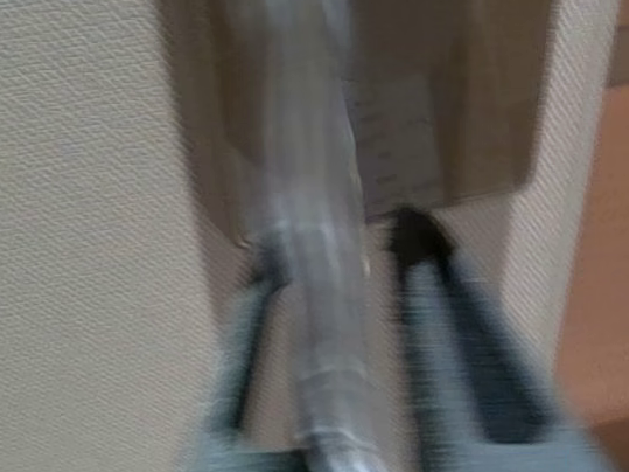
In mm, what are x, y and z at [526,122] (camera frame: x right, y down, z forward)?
(47, -25, 173)

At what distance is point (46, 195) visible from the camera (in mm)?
172

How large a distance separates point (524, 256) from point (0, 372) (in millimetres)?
148

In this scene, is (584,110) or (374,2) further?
(584,110)

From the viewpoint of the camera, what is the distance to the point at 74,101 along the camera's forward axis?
16.2 centimetres

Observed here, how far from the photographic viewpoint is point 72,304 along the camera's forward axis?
190mm

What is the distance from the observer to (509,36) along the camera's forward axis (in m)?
0.159

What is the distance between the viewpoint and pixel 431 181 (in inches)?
6.78

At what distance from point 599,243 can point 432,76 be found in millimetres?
565

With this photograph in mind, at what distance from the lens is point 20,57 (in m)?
0.154

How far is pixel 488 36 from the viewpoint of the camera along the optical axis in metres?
0.157

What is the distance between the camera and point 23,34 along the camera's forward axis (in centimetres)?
15.2

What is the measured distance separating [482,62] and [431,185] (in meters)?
0.029

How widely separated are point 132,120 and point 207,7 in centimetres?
4.0

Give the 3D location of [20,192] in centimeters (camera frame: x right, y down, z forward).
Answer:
(-6.6, -1.0, 17.0)
